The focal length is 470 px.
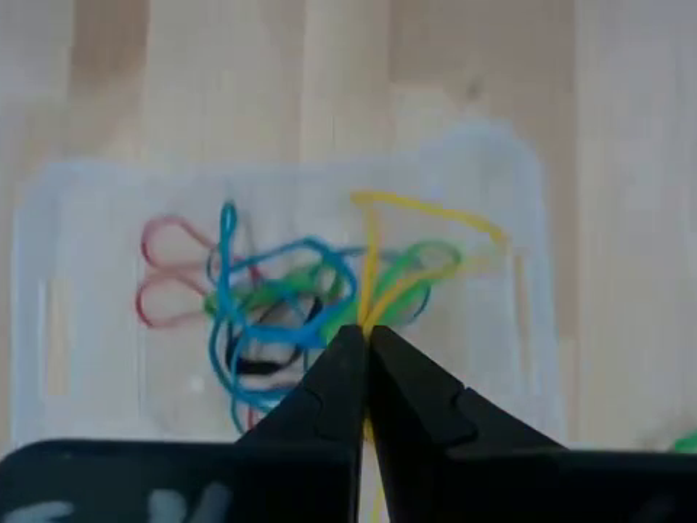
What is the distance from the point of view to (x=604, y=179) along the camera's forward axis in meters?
0.241

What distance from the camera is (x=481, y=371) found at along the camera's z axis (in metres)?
0.234

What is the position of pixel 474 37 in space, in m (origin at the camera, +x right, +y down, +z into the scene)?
(0.065, -0.117, 0.252)

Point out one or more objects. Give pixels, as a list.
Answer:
- thin yellow rubber band [421,218]

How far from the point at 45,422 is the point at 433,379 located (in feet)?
0.831

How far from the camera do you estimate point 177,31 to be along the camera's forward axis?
0.261 m

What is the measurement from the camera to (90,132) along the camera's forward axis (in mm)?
257

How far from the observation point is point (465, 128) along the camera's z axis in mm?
247

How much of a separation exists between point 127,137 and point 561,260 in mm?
239

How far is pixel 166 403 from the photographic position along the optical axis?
240 mm

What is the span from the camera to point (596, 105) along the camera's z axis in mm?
245

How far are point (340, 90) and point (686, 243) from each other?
0.185 meters

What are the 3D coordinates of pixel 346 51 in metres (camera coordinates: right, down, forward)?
(-0.002, -0.113, 0.254)

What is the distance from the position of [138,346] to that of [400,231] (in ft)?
0.495

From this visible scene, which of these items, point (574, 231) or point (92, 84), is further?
point (92, 84)

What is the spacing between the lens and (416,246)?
0.790ft
